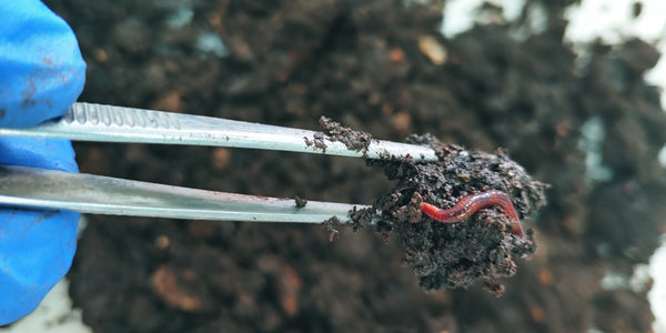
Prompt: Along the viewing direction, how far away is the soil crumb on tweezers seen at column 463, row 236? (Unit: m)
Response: Around 0.119 m.

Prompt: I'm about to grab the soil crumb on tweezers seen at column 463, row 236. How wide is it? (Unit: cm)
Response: Around 2.7 cm, I'd say.

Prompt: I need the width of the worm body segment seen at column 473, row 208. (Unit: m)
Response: I'd put it at 0.003 m.

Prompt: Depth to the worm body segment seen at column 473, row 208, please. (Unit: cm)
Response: That's 11.6 cm.

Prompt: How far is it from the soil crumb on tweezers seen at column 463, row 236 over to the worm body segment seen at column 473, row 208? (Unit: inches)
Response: approx 0.3 in

